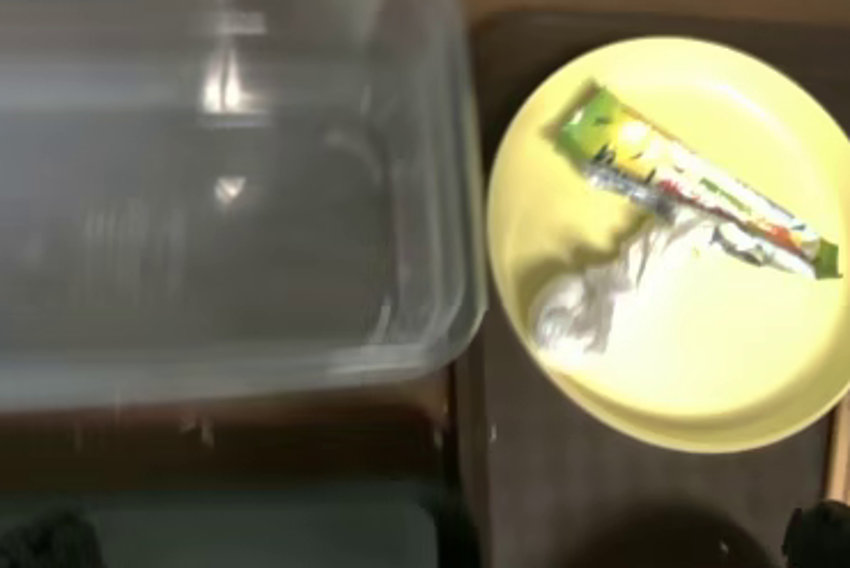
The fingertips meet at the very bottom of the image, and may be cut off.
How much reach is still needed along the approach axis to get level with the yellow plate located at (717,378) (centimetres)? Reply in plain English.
The along-axis distance from the fingertips to the yellow plate located at (717,378) works out to 20.5 centimetres.

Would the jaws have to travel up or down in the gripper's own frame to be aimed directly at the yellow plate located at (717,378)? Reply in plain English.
For pointing at the yellow plate located at (717,378), the required vertical shift in the gripper's frame is down.

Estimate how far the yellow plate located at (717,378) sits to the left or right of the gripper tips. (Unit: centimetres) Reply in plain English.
For the fingers to line up with the yellow plate located at (717,378), the hand should shift 12.3 centimetres right.

